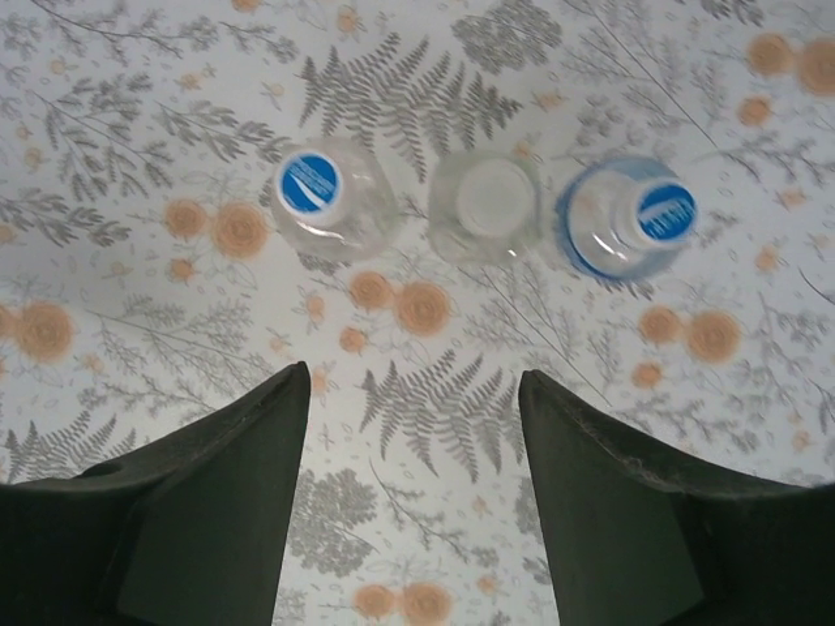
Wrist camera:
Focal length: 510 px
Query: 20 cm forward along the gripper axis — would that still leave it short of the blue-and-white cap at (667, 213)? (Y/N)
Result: N
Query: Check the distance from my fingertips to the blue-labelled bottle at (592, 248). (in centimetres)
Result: Approximately 14.9 cm.
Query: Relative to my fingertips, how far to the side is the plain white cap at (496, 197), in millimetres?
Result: Best guess: 33 mm right.
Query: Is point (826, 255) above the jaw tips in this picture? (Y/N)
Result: Y.
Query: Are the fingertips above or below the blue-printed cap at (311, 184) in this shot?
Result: The fingertips appear below the blue-printed cap at (311, 184) in the shot.
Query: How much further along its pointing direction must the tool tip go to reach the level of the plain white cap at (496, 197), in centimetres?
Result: Estimated 9.5 cm.
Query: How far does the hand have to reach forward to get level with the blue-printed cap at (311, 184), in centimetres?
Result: 9.7 cm from the fingertips.
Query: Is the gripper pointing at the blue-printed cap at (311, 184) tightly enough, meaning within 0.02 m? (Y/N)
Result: N
